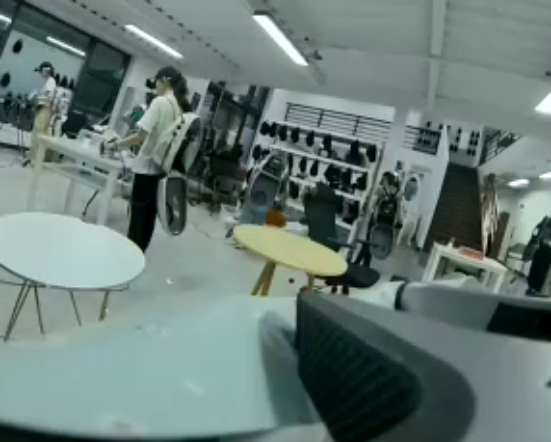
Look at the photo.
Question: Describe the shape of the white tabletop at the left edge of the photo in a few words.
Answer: Round

Question: I want to know how far the white table seen at (x=62, y=248) is from the camera. Use centimeters. Roughly is fine.
Answer: Roughly 76 centimeters

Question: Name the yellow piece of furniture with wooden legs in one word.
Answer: Table

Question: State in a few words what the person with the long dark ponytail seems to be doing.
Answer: Working at a table

